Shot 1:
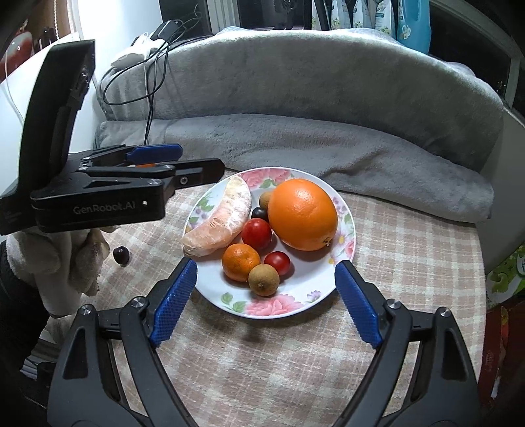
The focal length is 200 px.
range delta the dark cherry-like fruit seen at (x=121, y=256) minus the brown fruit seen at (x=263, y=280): 5.2 centimeters
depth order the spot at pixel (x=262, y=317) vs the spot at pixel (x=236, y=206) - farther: The spot at pixel (x=236, y=206)
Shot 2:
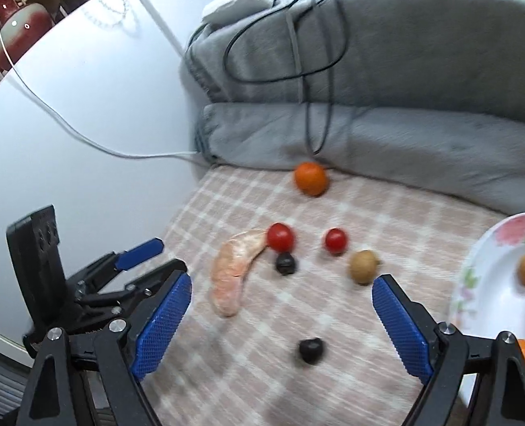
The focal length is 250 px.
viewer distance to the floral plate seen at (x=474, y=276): 13.2 centimeters
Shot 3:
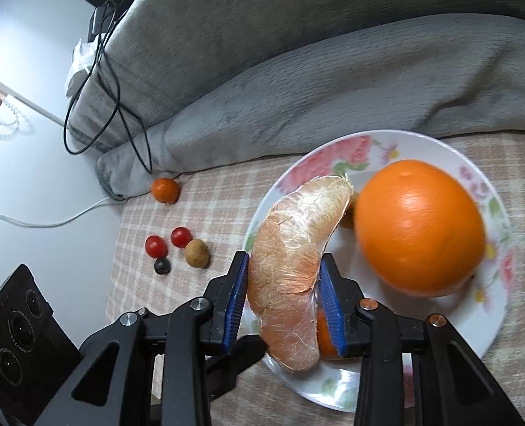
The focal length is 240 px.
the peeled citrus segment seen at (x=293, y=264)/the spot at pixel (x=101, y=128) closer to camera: The peeled citrus segment seen at (x=293, y=264)
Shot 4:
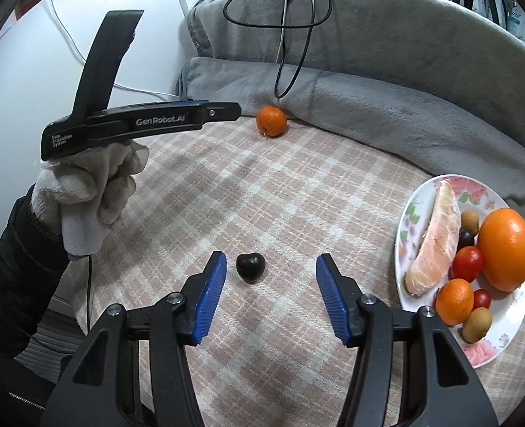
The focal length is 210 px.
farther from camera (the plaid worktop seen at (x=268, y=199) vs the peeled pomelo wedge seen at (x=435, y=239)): The plaid worktop
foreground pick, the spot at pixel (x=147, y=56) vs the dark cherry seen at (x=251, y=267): The dark cherry seen at (x=251, y=267)
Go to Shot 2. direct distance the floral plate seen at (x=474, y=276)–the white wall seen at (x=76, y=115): 50.1 centimeters
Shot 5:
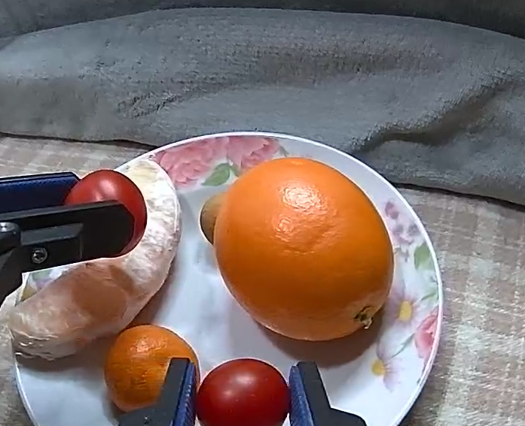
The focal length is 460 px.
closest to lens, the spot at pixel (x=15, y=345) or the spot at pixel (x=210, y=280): The spot at pixel (x=15, y=345)
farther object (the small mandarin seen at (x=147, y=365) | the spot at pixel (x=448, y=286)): The spot at pixel (x=448, y=286)
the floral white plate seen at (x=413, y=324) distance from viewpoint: 16.3 centimeters
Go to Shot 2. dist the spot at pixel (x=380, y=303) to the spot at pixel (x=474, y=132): 18.7 centimeters
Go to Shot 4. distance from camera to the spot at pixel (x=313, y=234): 18.9 centimeters
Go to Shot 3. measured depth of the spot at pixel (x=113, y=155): 39.5 centimeters
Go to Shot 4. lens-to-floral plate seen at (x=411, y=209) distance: 14.4 centimeters
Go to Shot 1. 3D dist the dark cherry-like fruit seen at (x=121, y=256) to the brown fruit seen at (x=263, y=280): 19.5 centimeters
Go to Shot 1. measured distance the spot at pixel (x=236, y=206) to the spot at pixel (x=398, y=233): 20.3 centimeters
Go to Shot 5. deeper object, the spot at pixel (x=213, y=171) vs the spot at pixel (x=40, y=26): The spot at pixel (x=40, y=26)
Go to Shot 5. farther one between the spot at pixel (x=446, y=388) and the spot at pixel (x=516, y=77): The spot at pixel (x=516, y=77)
